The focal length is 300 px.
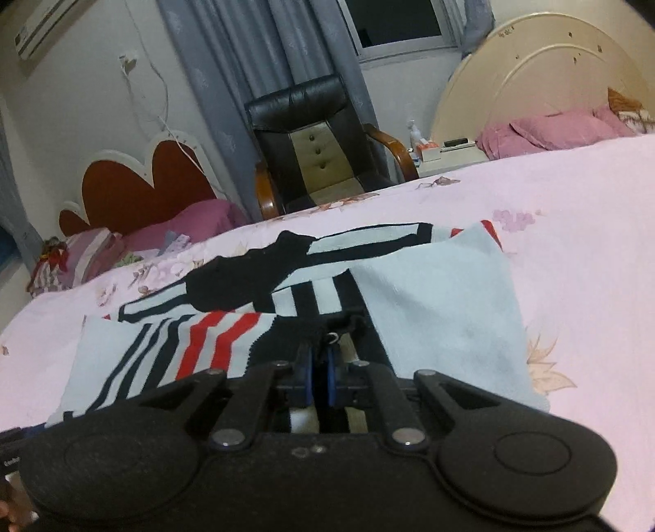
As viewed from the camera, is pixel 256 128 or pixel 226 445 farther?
pixel 256 128

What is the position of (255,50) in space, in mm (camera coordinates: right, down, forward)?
(-309, -1054, 1083)

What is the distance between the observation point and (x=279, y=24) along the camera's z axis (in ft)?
3.224

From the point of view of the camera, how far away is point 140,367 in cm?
25.0

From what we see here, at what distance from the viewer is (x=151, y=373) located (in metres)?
0.235

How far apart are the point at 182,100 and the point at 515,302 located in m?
1.706

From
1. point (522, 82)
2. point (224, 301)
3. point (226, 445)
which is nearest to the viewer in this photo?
point (226, 445)

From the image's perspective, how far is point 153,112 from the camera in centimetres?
130.1

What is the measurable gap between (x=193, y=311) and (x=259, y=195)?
2.596 ft

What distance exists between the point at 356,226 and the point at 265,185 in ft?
2.711

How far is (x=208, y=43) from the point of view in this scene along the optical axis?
102.5 centimetres

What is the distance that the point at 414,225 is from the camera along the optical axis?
28.2 cm

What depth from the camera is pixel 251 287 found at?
0.293 meters

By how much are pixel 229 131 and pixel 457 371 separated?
1.487 metres

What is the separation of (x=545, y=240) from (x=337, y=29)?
1341 mm

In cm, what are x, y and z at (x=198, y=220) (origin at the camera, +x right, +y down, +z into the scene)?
(-62.6, -30.1, 142.3)

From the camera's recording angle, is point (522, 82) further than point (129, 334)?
Yes

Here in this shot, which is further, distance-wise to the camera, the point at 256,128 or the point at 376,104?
the point at 376,104

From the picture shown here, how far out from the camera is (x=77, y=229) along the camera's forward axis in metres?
1.628

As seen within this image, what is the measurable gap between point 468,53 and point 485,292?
5.071 ft

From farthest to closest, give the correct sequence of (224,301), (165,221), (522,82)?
(165,221)
(522,82)
(224,301)

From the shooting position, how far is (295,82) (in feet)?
3.833

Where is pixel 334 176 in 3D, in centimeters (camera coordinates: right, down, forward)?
(5.1, -45.0, 126.0)
